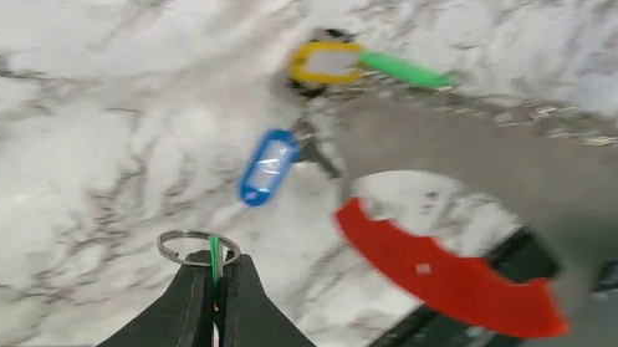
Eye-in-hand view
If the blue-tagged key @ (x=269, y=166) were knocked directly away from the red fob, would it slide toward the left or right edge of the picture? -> Left
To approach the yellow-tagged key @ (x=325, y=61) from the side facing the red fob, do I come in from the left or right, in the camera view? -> Right
